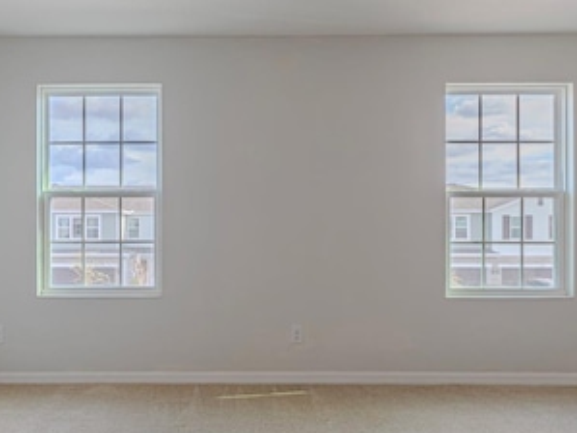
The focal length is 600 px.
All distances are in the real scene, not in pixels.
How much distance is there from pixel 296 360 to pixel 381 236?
1043 mm

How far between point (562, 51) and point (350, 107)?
1.51 metres

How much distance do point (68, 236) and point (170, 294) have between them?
848 mm

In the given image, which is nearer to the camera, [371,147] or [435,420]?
[435,420]

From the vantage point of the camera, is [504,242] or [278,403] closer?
[278,403]

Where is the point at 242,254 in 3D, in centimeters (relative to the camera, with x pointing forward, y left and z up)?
(420, 34, -26)

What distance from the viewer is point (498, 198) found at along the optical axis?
179 inches

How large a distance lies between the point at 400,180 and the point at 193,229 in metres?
1.47

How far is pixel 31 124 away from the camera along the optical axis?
157 inches

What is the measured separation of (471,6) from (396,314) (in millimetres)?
2026

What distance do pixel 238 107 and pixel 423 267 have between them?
1700 millimetres

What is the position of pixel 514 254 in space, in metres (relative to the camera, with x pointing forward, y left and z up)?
(4.56, -1.56, -0.27)

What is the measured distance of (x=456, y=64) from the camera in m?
4.42

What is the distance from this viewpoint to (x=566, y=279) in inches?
179

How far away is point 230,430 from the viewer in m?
3.20

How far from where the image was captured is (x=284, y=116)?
4243 millimetres

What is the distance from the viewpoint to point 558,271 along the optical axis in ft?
15.1

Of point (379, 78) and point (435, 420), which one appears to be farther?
point (379, 78)

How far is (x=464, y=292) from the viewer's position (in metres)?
4.45

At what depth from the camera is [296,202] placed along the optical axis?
4250 mm

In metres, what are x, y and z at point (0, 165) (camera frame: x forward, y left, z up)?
(3.96, 2.02, 0.36)
